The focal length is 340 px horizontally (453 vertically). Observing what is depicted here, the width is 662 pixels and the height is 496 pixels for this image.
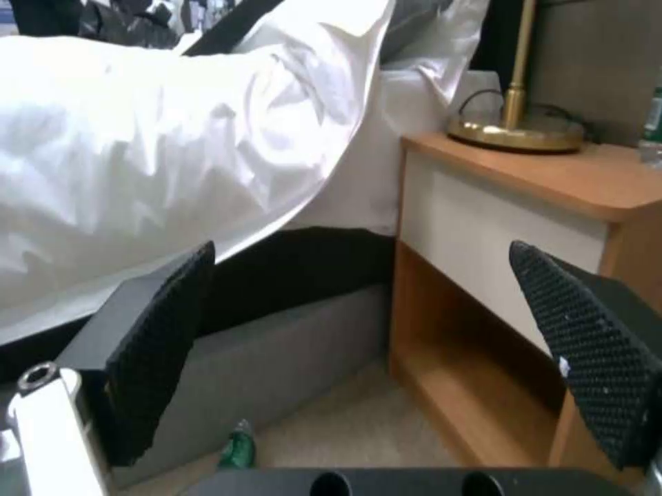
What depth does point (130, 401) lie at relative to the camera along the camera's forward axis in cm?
7.6

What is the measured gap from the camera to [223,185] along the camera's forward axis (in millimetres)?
488

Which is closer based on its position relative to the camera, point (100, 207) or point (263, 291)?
point (100, 207)

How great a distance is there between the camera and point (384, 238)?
724 millimetres

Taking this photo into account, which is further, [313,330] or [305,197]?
[313,330]

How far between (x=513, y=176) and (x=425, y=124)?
268 millimetres

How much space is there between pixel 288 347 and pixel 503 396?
454 mm

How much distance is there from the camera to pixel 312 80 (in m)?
0.527

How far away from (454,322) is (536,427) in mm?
255

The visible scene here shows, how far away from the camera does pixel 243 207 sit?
504mm

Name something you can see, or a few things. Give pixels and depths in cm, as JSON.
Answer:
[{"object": "green bottle", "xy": [238, 448], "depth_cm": 61.3}]

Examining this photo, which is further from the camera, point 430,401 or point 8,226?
point 430,401

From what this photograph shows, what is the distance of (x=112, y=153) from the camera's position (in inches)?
17.07

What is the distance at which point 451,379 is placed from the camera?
2.379 feet

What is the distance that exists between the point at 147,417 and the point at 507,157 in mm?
524

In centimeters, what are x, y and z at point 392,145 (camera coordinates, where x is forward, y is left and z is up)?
(64.2, -11.6, 15.0)

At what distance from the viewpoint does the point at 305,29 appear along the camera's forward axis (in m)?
0.513

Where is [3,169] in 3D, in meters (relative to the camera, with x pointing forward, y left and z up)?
(0.406, 0.401, 0.074)
